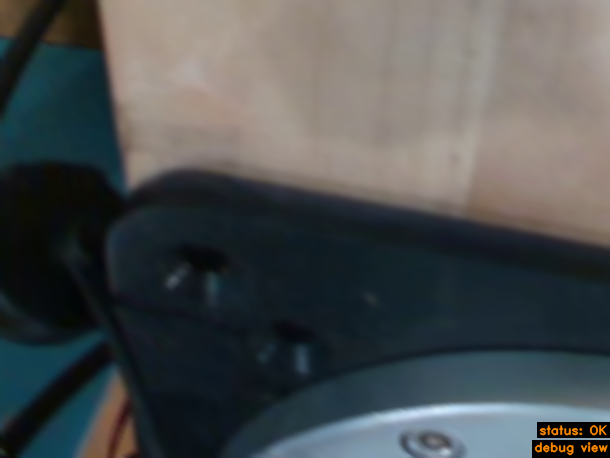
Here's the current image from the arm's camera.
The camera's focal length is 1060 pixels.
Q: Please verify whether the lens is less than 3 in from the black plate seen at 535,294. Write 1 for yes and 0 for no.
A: 0
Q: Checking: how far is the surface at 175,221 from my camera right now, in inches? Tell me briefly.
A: The depth of the surface at 175,221 is 4.8 in.
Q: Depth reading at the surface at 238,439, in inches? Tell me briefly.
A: The depth of the surface at 238,439 is 5.9 in.
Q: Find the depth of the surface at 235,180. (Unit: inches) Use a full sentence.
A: In camera coordinates, the surface at 235,180 has a depth of 4.9 in.
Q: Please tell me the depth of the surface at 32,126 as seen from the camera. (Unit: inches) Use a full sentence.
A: The range from the camera to the surface at 32,126 is 41.2 in.
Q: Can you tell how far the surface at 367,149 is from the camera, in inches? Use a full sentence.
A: From the lens, the surface at 367,149 is about 4.6 in away.
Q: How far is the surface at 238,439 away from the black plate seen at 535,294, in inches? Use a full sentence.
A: The distance separating the surface at 238,439 and the black plate seen at 535,294 is roughly 2.0 in.
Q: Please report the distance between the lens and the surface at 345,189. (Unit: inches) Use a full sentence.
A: Measured from the camera, the surface at 345,189 is 4.8 in away.
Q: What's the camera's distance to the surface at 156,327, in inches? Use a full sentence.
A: From the viewpoint of this photo, the surface at 156,327 is 5.5 in away.
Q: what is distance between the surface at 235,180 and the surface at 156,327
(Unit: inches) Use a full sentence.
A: distance from the surface at 235,180 to the surface at 156,327 is roughly 1.0 in
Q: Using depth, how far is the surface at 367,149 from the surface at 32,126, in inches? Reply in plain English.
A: Straight-line distance, the surface at 367,149 to the surface at 32,126: 38.2 in.
